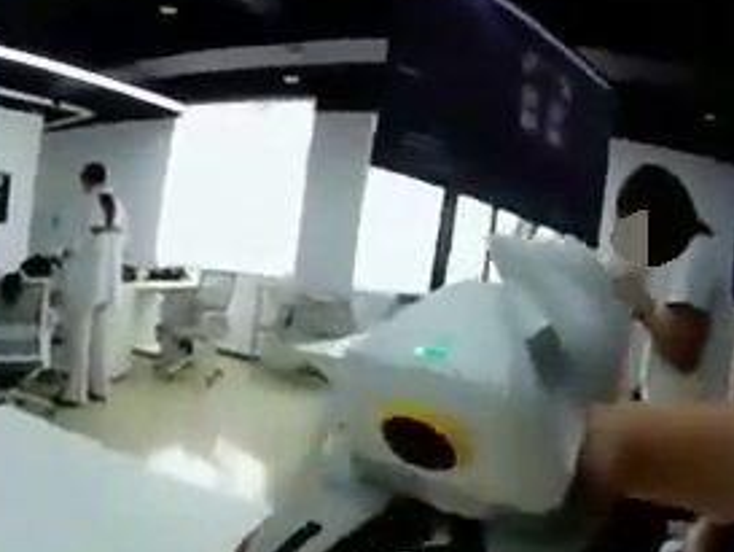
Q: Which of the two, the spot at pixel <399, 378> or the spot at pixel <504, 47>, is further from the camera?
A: the spot at pixel <504, 47>
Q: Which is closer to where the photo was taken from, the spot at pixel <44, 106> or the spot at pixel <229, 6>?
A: the spot at pixel <229, 6>
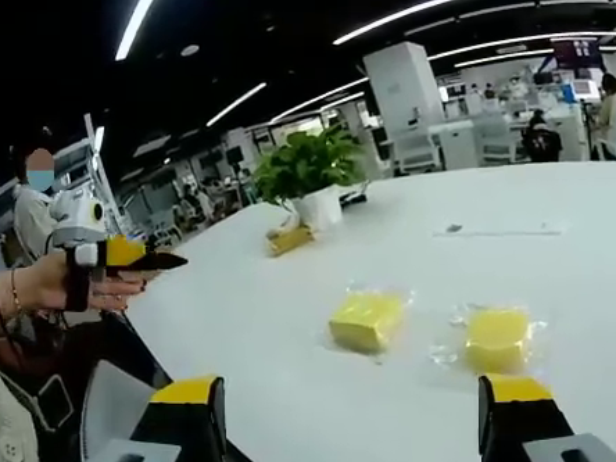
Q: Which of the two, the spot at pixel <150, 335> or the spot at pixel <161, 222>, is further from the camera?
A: the spot at pixel <161, 222>
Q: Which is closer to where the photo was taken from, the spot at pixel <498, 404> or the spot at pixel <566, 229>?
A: the spot at pixel <498, 404>
